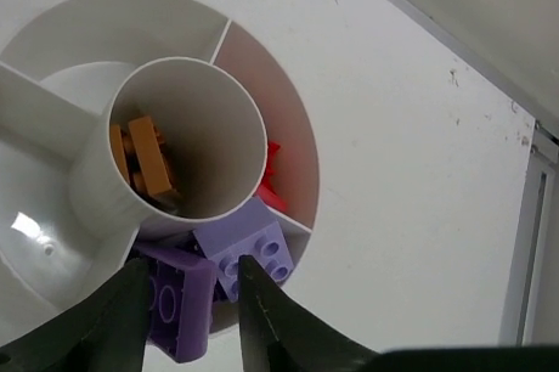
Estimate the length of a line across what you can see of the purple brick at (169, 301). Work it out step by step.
Actual span ≈ 3.6 cm
Edges: (163, 350), (177, 250)
Span in pixels = √((177 - 163)² + (350 - 250)²) = 101 px
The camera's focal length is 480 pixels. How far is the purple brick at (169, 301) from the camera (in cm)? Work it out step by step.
Depth = focal length × actual span / span in pixels = 480 × 3.6 / 101 = 17.1 cm
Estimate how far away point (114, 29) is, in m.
0.224
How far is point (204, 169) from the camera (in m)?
0.221
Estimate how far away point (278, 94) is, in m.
0.233
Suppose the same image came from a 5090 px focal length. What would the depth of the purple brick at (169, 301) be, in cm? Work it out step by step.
Depth = focal length × actual span / span in pixels = 5090 × 3.6 / 101 = 181.4 cm
